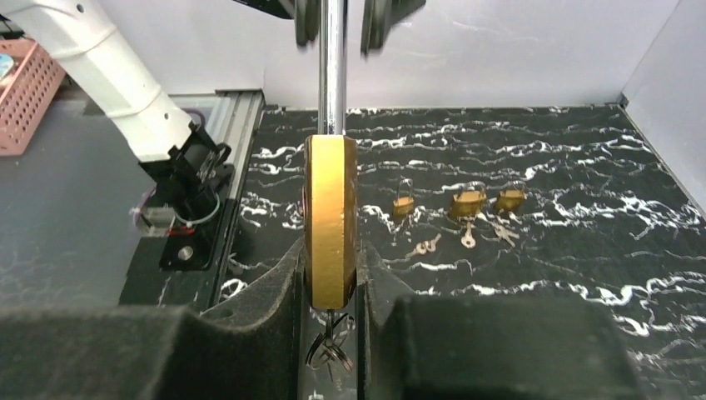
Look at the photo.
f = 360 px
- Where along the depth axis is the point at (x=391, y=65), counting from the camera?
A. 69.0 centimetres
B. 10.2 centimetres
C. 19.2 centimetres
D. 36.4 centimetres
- A
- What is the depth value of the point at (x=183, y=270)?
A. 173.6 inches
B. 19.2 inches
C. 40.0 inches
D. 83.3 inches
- B
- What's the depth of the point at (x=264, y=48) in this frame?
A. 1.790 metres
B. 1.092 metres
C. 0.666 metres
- C
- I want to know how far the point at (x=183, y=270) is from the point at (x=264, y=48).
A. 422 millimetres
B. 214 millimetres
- A
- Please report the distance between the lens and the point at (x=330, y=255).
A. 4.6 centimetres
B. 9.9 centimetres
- B
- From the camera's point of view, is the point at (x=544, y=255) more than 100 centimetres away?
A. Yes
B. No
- B
